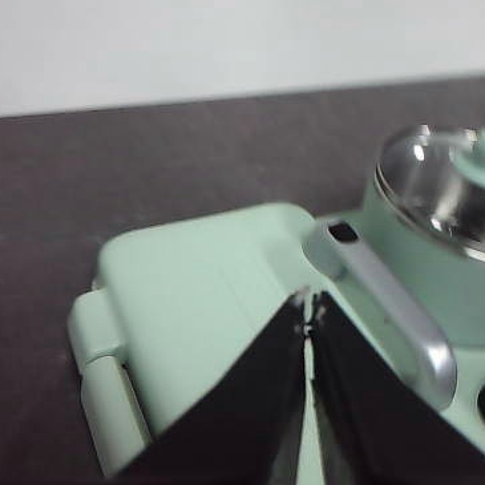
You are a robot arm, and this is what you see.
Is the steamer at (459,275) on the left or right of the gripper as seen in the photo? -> Right, judging by the image.
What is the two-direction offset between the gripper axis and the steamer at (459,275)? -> Go 0.097 m right and 0.134 m down.
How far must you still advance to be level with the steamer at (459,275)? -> About 0.242 m along the axis.
